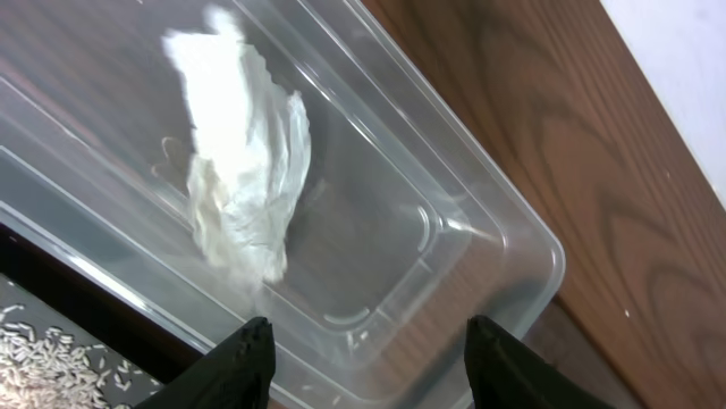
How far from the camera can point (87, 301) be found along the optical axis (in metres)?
0.209

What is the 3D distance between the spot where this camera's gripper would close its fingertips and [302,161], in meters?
0.150

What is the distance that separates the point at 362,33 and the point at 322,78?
0.133ft

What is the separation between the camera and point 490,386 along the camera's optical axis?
2.79 inches

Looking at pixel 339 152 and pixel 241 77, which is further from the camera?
pixel 339 152

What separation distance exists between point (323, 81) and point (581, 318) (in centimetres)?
29.8

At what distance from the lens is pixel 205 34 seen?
0.206 metres

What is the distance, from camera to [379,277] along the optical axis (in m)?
0.261

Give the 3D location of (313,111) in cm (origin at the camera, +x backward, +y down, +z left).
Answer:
(-23.4, -5.9, 3.3)

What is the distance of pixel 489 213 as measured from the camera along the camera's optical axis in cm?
28.4

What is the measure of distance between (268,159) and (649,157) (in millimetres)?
330

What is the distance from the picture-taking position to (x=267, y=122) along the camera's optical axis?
0.212 metres

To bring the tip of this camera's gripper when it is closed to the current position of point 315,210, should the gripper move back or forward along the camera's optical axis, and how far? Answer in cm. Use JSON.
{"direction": "forward", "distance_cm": 14.7}

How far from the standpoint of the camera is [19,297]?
19.9cm

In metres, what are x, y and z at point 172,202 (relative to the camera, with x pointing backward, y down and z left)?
(-0.215, -0.002, 0.113)

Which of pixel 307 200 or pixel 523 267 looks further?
pixel 523 267

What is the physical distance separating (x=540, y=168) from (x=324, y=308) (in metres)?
0.199

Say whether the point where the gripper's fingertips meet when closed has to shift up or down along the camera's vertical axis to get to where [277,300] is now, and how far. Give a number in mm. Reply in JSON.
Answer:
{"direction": "down", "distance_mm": 29}

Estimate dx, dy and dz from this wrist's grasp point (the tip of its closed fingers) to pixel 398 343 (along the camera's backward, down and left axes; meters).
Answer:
(-0.179, 0.069, -0.026)

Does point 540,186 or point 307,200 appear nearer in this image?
point 307,200

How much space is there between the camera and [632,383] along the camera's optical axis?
1.155 feet

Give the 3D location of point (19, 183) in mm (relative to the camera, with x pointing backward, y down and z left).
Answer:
(-194, -12, 183)

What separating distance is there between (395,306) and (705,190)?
0.328 m

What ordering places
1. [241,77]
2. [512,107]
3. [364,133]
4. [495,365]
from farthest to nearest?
[512,107] > [364,133] > [241,77] > [495,365]

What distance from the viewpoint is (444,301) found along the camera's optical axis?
28.1 cm

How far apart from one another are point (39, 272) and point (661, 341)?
509 millimetres

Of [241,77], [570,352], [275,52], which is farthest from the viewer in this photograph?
[570,352]
